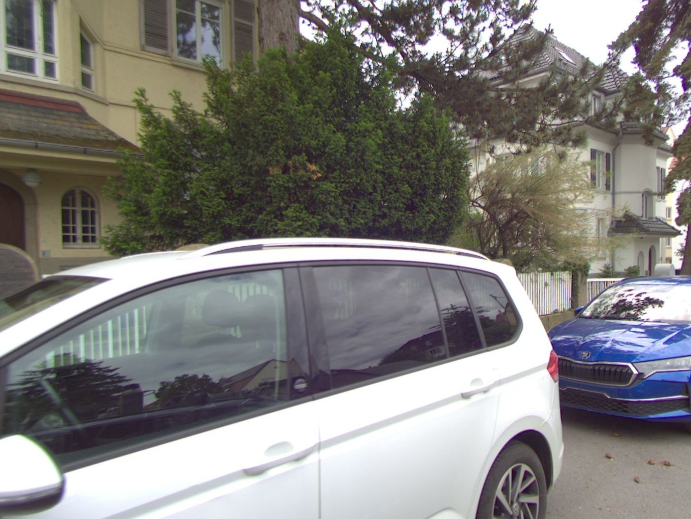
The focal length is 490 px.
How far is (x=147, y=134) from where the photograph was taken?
6323mm

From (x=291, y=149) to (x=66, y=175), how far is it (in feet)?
19.2

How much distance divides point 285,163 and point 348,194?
2.83ft

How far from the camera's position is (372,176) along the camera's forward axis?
640 cm

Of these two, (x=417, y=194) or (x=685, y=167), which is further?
(x=685, y=167)

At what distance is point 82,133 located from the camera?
914 cm

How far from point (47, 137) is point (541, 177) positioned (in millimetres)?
8698

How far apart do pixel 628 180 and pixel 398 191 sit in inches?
875

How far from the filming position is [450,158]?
22.7ft

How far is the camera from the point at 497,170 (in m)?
9.70

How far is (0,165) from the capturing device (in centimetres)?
879

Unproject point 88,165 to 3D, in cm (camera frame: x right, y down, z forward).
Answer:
(-447, -158, 897)

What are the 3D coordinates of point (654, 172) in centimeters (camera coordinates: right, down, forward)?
(1606, -435, 2474)

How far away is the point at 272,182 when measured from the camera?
5.60 meters

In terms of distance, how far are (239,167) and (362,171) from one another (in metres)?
1.46

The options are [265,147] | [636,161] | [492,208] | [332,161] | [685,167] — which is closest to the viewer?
[265,147]

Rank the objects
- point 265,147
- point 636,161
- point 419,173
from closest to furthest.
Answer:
point 265,147, point 419,173, point 636,161

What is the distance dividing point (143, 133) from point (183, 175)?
2.24 ft

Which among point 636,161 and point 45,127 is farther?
point 636,161

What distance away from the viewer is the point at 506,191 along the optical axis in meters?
10.3

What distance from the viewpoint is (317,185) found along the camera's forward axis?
19.0 ft

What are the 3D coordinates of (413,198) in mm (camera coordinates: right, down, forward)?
(975, -836, 7024)

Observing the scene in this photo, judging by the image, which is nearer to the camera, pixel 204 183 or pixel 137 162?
pixel 204 183
